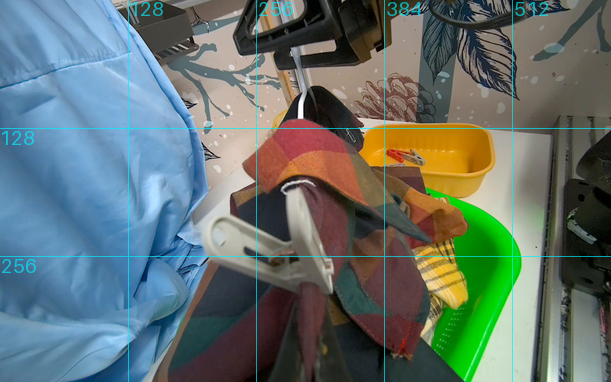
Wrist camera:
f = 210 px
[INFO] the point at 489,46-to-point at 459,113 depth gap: 4.7 inches
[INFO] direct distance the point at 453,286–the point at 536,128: 22.1 inches
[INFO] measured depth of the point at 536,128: 20.6 inches
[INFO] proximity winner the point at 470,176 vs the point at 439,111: The point at 470,176
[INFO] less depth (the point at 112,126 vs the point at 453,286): The point at 453,286
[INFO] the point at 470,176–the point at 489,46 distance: 13.7 inches
